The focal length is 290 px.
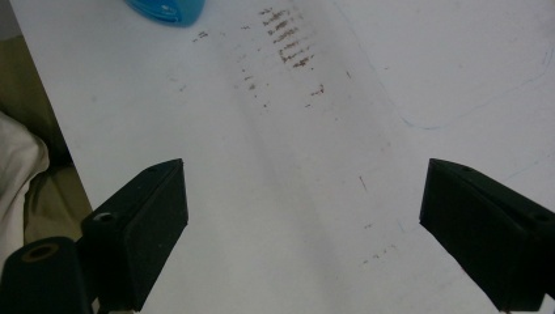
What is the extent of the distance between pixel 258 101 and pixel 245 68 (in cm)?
3.6

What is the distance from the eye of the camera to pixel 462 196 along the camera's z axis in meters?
0.08

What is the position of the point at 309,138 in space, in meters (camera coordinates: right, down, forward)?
(0.031, -0.018, 0.274)

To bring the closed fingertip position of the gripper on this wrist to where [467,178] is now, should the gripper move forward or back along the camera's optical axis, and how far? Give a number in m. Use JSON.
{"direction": "back", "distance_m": 0.035}

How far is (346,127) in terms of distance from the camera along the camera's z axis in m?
0.28

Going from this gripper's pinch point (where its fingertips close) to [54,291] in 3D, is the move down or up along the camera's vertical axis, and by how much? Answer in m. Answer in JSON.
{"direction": "down", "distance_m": 0.016}

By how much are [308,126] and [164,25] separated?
0.18 metres

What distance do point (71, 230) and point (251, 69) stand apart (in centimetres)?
31.1

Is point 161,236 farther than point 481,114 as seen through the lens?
No

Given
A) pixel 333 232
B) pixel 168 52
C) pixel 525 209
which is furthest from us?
pixel 168 52

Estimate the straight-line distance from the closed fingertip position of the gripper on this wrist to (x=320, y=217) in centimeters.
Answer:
16.4

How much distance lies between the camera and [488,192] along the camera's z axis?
7.1 centimetres

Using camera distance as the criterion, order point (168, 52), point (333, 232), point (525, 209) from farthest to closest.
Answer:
point (168, 52) > point (333, 232) > point (525, 209)

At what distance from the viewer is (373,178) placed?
0.27m

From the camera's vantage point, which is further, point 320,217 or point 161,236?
point 320,217

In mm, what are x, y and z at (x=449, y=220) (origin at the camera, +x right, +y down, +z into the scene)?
(51, 19, 83)

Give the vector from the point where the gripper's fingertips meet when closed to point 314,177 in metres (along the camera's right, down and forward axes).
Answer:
(0.027, 0.013, 0.157)

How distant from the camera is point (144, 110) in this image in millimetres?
276

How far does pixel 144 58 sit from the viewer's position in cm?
28.3

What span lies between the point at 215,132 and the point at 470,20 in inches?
11.21

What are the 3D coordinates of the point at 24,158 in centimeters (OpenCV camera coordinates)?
(-34.4, 0.3, 38.5)

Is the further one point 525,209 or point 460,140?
point 460,140

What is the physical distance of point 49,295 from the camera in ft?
0.16

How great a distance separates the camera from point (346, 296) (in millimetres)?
257

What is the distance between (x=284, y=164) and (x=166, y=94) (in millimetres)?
134

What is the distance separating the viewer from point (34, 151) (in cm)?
39.4

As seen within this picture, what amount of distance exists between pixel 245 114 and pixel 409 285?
220mm
